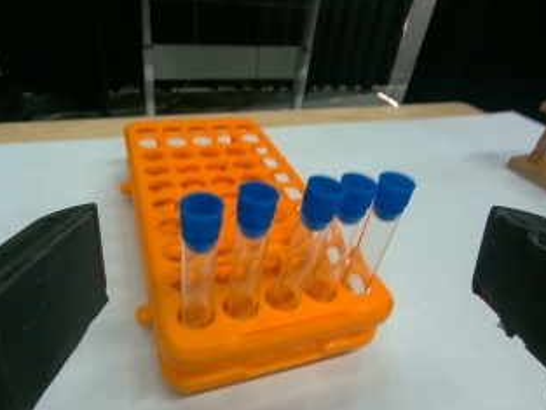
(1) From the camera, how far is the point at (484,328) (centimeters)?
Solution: 26.4 centimeters or so.
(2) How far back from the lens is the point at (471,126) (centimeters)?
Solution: Looks like 59.0 centimeters.
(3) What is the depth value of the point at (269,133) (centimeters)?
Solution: Looks like 47.0 centimeters.
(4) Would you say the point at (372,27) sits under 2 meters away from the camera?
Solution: no
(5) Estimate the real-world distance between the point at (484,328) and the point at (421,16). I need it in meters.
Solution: Around 2.723 meters.
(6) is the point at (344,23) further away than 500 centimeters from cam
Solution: no
